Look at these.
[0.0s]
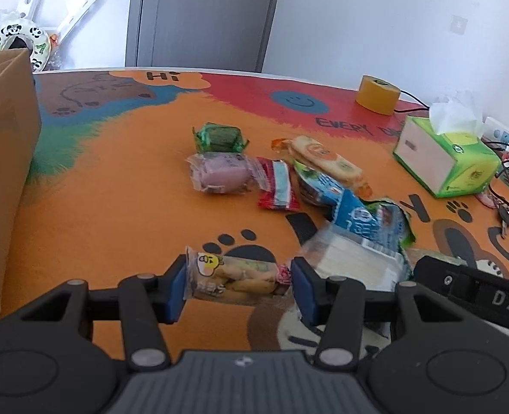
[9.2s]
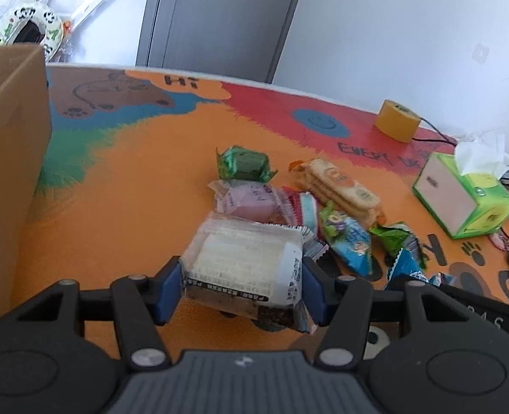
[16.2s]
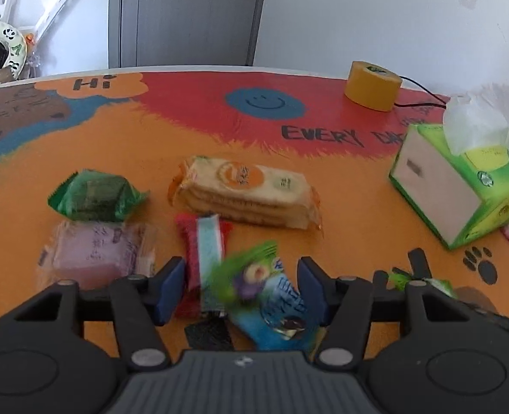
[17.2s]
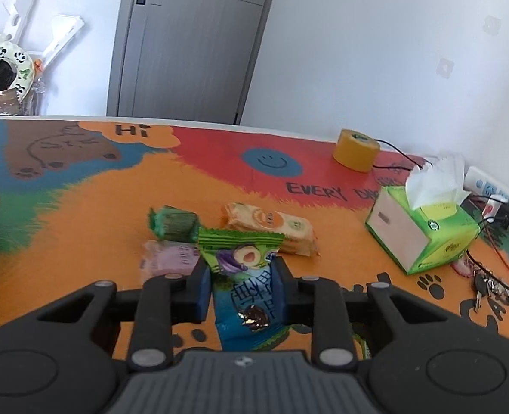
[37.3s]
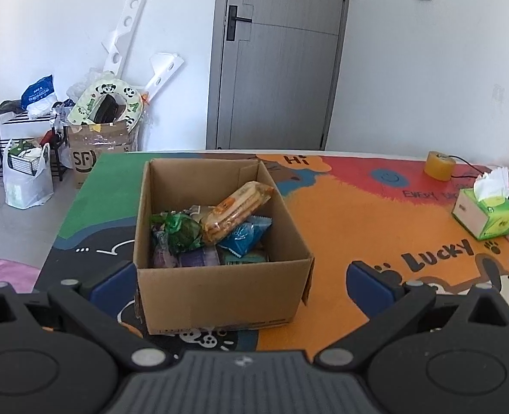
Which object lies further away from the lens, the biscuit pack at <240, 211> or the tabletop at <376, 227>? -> the tabletop
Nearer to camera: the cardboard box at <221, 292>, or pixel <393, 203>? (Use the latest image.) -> the cardboard box at <221, 292>
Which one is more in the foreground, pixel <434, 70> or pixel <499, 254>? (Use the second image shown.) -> pixel <499, 254>
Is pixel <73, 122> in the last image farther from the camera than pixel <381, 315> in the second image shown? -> yes
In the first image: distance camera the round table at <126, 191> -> 233 mm
